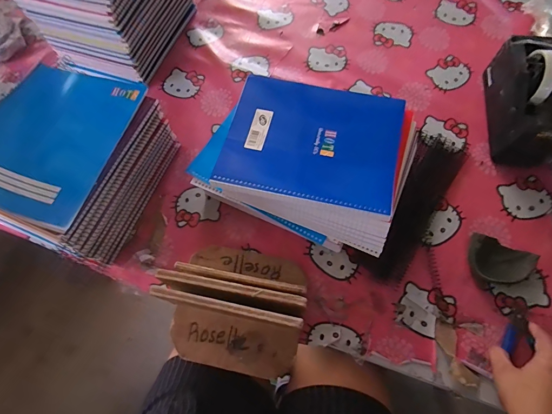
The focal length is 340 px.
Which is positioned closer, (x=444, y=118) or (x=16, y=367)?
(x=444, y=118)

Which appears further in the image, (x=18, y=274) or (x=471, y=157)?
(x=18, y=274)

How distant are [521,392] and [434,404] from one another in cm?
82.4

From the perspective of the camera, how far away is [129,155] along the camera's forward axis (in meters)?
0.517

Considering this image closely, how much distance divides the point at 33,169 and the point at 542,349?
74.0cm

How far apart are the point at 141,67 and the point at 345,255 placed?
1.751 ft

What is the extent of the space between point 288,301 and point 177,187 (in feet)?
1.023

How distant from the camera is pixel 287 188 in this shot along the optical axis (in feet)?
1.561

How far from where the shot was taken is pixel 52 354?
1210mm

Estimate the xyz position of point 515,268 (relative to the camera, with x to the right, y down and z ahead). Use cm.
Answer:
(35.6, 9.2, 51.5)

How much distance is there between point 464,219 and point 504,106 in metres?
0.204

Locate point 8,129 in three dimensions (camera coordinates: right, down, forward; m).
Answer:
(-0.376, -0.109, 0.471)

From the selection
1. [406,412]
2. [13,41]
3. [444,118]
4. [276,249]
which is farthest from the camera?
[406,412]

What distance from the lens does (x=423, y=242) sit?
0.550 meters

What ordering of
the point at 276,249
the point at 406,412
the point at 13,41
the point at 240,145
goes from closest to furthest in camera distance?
1. the point at 240,145
2. the point at 276,249
3. the point at 13,41
4. the point at 406,412

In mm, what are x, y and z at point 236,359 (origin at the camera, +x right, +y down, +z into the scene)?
(-57, 218, 485)

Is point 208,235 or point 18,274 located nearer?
point 208,235

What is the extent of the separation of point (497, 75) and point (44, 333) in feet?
5.022

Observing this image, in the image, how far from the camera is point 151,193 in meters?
0.589

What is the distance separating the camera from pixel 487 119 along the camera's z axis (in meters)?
0.614

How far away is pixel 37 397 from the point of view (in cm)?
116.4

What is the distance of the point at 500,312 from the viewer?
0.509 meters

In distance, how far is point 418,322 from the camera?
19.99 inches
